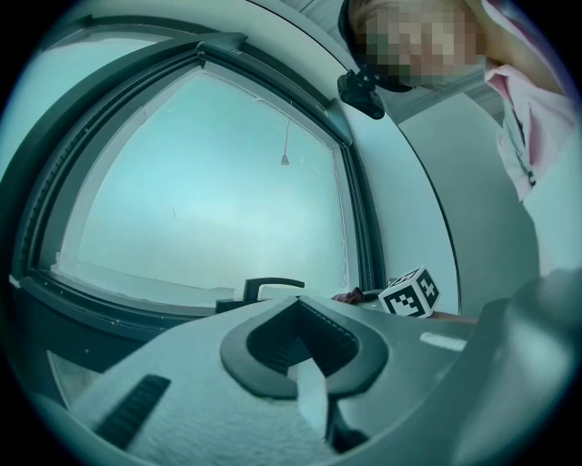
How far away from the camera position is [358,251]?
479 millimetres

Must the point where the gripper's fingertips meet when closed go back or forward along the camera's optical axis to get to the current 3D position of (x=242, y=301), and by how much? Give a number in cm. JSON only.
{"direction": "forward", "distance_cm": 10.1}

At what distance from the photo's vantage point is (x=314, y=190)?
0.48 metres

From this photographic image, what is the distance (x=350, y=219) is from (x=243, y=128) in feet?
1.65

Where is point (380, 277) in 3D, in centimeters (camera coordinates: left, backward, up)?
(-31.1, -43.4, -16.8)

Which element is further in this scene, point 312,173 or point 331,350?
point 312,173

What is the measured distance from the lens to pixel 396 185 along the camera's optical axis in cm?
49.6

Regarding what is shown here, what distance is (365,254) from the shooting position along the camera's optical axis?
0.46 m

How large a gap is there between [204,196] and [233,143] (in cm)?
18.1

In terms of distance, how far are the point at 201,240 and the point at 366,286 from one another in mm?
498

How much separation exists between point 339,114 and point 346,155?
19.87 inches

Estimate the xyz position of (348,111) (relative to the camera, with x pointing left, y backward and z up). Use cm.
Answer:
(-40.1, -78.2, 87.3)

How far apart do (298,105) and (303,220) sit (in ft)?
1.63

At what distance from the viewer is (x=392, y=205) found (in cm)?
49.8

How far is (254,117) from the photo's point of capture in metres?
0.39

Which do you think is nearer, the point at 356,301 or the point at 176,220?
the point at 176,220

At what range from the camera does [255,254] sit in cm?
28.8

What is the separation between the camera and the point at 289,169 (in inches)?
16.93

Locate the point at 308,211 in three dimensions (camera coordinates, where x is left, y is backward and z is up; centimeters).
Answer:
(-4.7, -43.5, 6.0)

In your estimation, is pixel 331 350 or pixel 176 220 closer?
pixel 331 350

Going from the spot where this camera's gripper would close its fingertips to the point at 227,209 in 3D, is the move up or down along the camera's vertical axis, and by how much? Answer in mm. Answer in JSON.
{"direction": "up", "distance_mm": 97}

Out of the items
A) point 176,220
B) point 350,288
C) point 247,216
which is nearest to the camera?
point 176,220

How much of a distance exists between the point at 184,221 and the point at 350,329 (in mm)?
286

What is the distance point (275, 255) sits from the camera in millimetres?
319

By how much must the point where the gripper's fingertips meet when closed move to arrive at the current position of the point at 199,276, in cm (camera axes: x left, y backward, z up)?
(17.5, -9.9, -2.8)

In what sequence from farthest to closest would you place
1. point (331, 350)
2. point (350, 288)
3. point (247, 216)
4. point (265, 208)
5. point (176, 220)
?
point (350, 288), point (265, 208), point (247, 216), point (176, 220), point (331, 350)

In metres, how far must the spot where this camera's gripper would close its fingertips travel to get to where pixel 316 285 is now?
0.29
